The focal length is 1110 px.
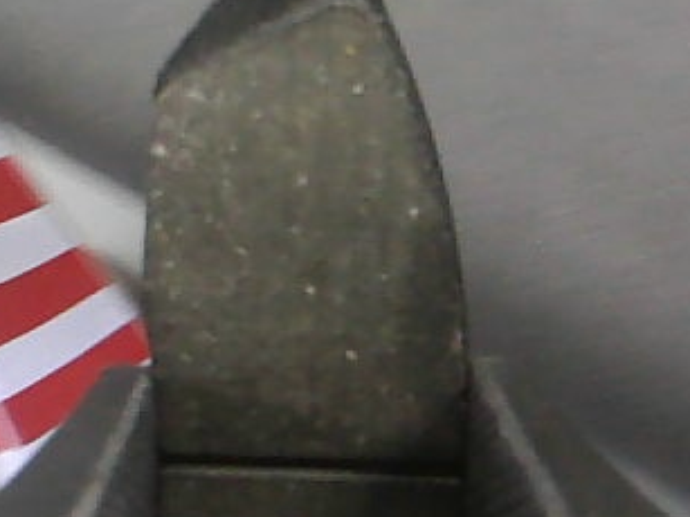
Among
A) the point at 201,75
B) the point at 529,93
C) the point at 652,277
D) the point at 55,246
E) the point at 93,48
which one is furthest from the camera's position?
the point at 55,246

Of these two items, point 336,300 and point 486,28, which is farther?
point 486,28

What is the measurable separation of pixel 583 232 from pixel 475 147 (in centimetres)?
5.3

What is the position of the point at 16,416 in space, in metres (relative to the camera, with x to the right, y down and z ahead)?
(-0.305, 0.146, 1.044)

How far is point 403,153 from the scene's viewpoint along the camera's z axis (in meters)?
0.115

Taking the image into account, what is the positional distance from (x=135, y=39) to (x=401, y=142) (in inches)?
15.07

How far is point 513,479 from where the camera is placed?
0.102 metres

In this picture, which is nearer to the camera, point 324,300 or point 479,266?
point 324,300

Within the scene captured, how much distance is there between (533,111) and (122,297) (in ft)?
2.424

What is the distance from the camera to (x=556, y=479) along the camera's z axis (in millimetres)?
97

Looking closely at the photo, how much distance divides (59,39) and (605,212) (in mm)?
252

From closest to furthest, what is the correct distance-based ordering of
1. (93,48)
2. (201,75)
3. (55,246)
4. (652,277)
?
(201,75)
(652,277)
(93,48)
(55,246)

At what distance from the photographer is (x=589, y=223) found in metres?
0.393

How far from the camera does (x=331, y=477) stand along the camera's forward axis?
4.72 inches

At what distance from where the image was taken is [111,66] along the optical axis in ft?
1.558

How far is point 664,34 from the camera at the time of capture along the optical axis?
1.444 ft

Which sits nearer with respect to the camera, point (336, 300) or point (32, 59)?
point (336, 300)

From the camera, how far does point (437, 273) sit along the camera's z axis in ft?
0.388

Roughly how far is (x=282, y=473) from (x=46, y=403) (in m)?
0.996

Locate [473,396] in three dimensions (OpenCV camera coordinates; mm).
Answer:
(13, 14, 119)

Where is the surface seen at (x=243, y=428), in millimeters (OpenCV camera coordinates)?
(-11, 18, 119)

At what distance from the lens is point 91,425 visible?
0.350ft

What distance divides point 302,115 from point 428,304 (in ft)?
0.079
